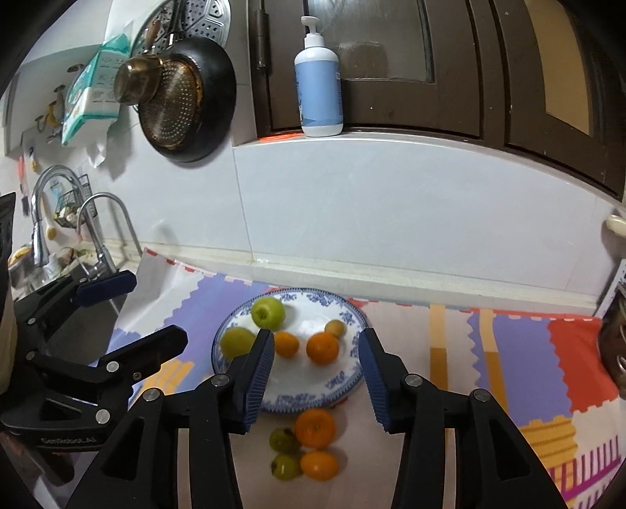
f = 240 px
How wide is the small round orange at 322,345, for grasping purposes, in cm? ~3.9cm
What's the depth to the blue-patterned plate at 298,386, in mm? ~260mm
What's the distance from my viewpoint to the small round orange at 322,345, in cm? ~27.5cm
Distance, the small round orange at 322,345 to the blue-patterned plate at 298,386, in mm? ~58mm
